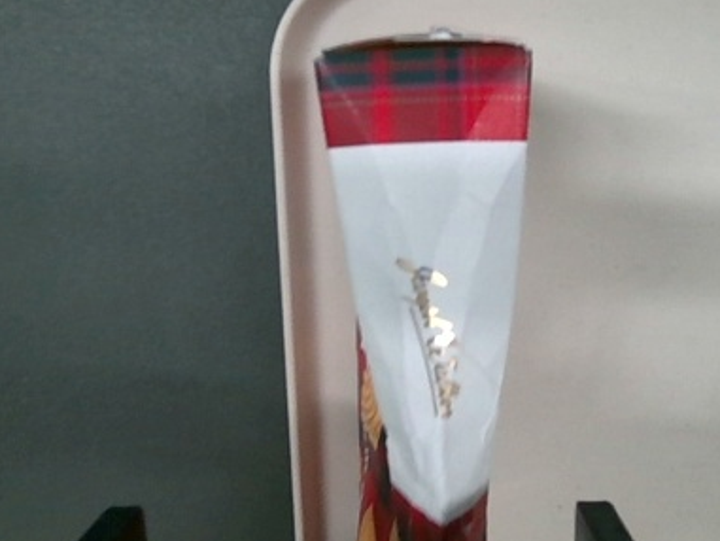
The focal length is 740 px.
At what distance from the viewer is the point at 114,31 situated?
0.789ft

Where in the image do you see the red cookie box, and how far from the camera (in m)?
[426, 383], 0.132 m

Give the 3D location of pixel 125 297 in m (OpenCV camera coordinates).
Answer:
(-0.081, 0.010, 0.260)

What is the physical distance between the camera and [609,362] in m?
0.245

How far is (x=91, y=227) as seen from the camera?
0.256 meters

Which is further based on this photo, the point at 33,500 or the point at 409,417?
the point at 33,500

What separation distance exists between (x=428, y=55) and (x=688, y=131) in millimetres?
140

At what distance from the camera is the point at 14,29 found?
0.244 m

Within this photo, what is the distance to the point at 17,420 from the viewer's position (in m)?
0.275

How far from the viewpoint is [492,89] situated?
4.80 inches

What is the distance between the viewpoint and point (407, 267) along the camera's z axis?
128 mm

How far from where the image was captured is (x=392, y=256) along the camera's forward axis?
5.10 inches

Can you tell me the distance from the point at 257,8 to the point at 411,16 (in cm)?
4.9

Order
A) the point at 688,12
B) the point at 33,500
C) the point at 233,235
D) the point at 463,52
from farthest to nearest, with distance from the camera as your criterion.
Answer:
the point at 33,500
the point at 233,235
the point at 688,12
the point at 463,52

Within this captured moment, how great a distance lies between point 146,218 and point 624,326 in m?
0.166

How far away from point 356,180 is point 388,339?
0.096 ft

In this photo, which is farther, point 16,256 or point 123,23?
point 16,256

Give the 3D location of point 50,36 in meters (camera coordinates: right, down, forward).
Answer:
(-0.099, -0.075, 0.243)
